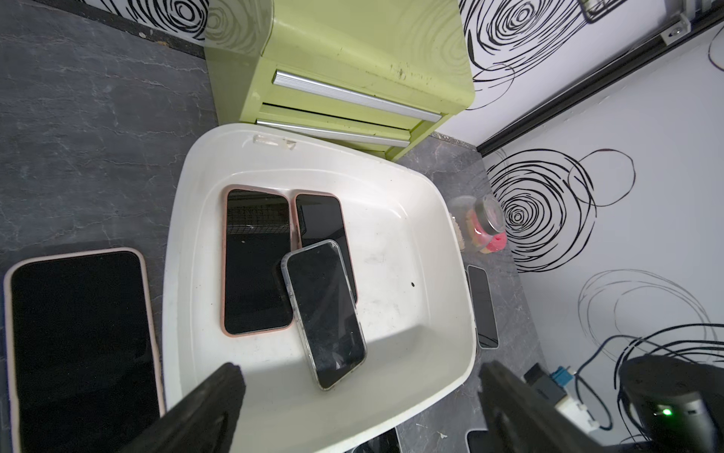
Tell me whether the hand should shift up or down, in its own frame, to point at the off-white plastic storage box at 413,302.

down

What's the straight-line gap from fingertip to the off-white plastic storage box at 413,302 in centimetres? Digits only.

32.8

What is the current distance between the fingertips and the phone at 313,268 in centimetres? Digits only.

22.1

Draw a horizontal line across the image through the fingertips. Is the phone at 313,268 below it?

no

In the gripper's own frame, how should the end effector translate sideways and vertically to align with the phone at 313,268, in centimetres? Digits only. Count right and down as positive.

[-5.6, 9.1]

